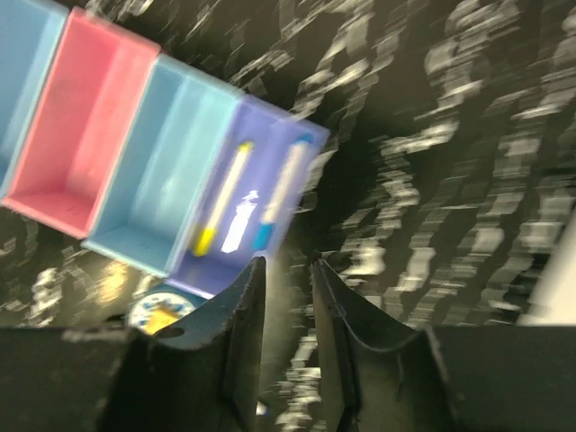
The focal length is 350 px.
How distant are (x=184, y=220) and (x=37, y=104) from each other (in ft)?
0.52

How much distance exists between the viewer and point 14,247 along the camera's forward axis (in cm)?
37.5

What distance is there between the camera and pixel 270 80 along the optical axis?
355 mm

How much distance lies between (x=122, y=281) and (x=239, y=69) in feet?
0.84

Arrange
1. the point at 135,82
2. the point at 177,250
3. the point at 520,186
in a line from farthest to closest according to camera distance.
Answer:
1. the point at 520,186
2. the point at 135,82
3. the point at 177,250

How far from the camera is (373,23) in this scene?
0.35m

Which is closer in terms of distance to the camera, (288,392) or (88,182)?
(88,182)

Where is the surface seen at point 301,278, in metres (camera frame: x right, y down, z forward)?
(0.010, 0.064, 0.383)

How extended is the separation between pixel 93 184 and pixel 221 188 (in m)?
0.14

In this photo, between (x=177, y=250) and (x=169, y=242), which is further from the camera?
(x=169, y=242)

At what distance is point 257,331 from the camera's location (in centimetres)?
11.5

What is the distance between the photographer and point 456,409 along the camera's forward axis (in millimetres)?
29

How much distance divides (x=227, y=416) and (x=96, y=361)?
4.5 centimetres

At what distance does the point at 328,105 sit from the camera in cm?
35.9

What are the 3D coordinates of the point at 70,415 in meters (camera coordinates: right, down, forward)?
(-0.019, 0.016, 0.029)

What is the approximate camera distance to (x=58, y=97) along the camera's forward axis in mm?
294

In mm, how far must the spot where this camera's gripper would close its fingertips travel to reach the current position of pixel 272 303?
249

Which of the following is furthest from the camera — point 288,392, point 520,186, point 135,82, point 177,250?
point 288,392

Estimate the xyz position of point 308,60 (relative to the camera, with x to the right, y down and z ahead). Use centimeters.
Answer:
(1.7, -16.0, 35.3)

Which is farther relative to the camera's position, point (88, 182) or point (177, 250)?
point (88, 182)

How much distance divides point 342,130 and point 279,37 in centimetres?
11.1

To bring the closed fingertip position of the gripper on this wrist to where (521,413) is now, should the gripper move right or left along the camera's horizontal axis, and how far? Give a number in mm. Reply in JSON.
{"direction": "right", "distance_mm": 21}

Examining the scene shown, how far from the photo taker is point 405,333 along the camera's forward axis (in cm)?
7.4

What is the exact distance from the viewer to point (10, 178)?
289 millimetres

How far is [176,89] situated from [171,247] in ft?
0.52

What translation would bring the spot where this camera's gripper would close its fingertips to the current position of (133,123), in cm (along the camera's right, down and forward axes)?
(-12.8, -9.8, 13.8)

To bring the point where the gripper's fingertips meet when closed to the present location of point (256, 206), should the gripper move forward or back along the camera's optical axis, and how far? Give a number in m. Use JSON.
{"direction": "forward", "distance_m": 0.217}
